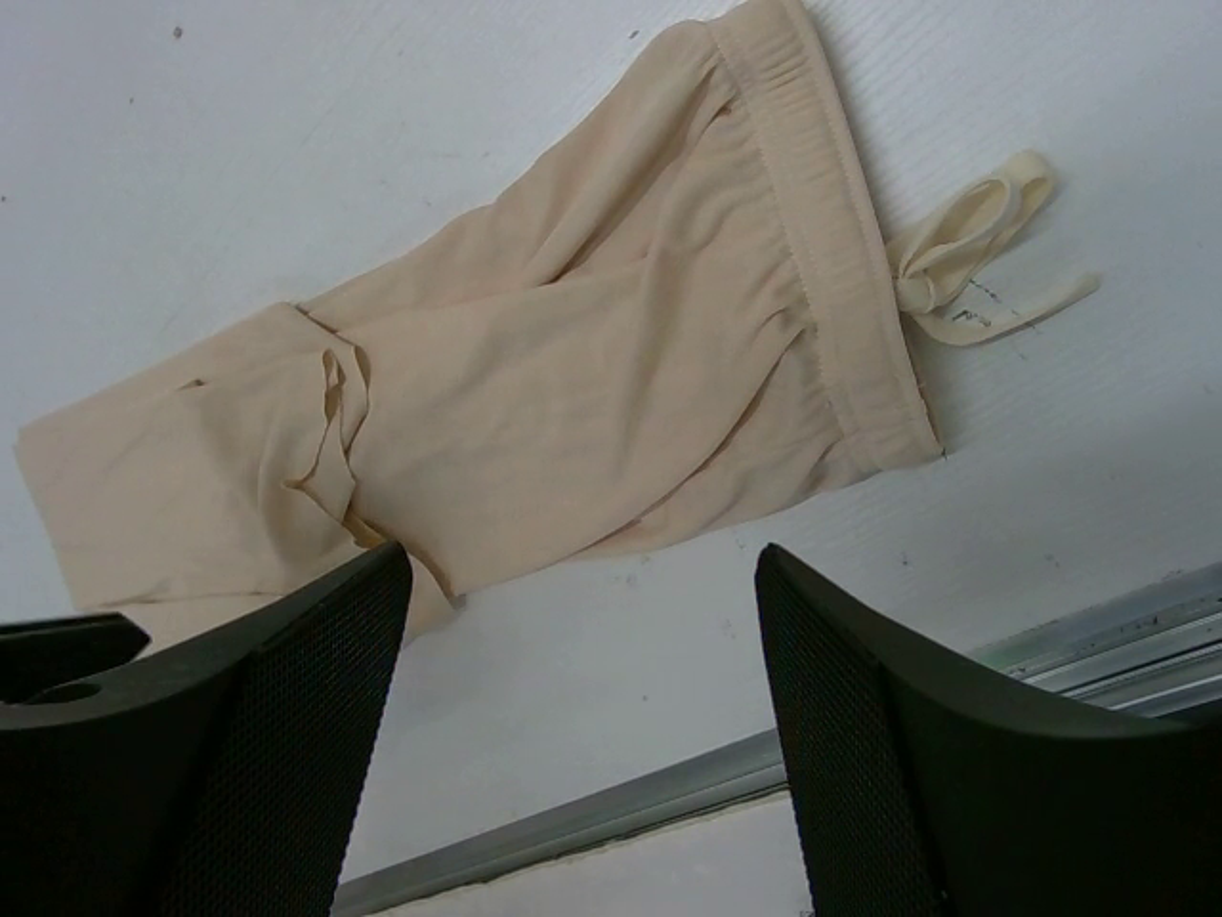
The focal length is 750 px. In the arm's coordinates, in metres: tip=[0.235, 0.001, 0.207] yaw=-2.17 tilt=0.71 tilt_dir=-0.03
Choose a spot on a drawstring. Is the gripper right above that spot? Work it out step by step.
Drawstring: at (936, 256)
Where the gripper would land: (781, 391)
Offset right in the image ≈ 0.053 m
Offset up in the image ≈ 0.054 m
Image right, in the arm's axes = (cos(yaw), sin(yaw)) = (cos(-2.17), sin(-2.17)) = (-0.564, -0.826)
Image up, in the arm's axes = (-sin(yaw), cos(yaw)) = (0.826, -0.564)
Move = offset right × image right + offset up × image up = 0.053 × (-0.564, -0.826) + 0.054 × (0.826, -0.564) = (0.015, -0.074) m
New position = tip + move = (0.235, 0.001) + (0.015, -0.074) = (0.250, -0.073) m
Length of the move = √(0.015² + (-0.074)²) = 0.076 m
Lined up (within 0.02 m)? 0.076 ≥ 0.02, so no
